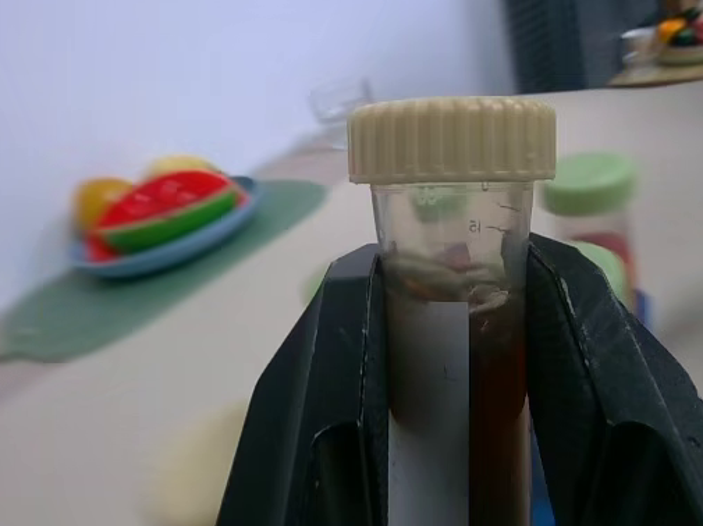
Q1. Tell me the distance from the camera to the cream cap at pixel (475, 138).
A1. Around 7.5 cm

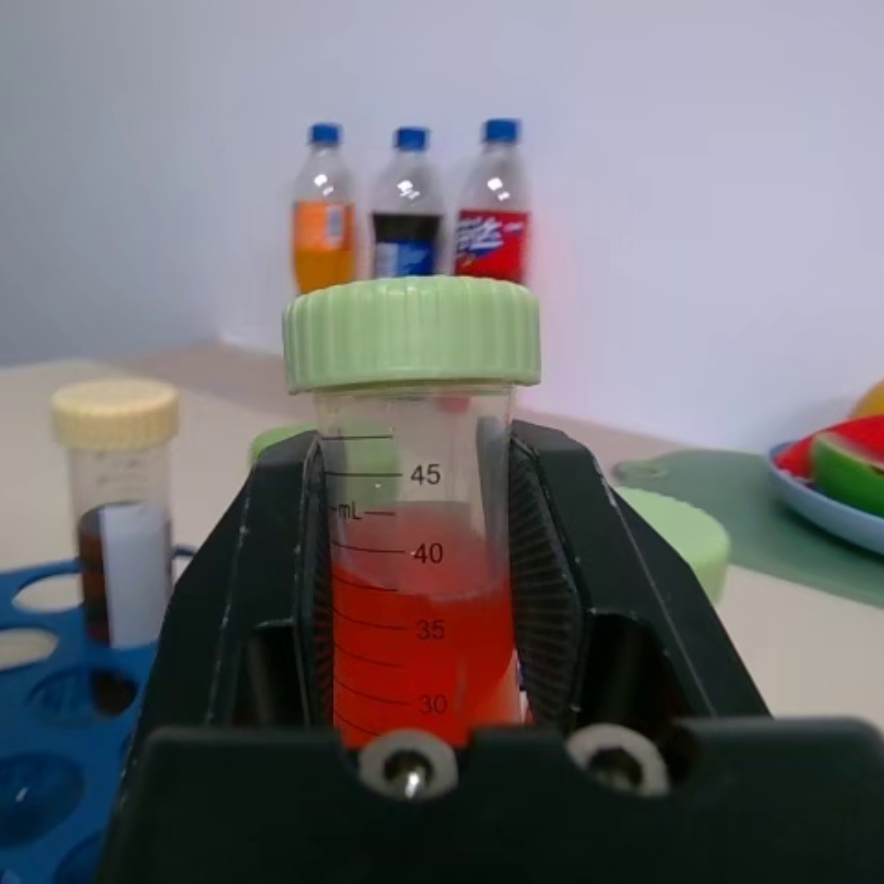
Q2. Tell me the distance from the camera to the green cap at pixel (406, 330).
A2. Around 8.0 cm

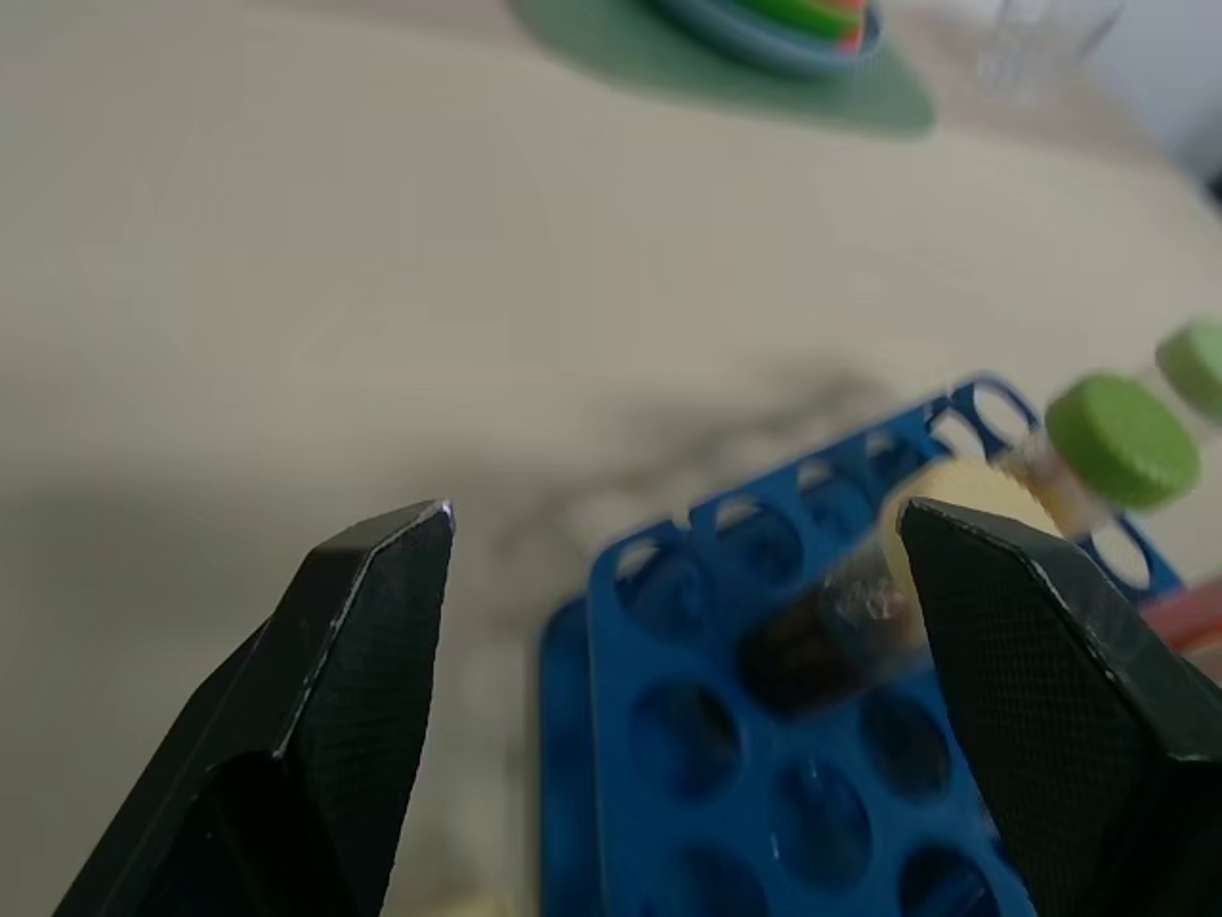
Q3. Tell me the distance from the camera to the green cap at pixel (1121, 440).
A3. Around 17.6 cm

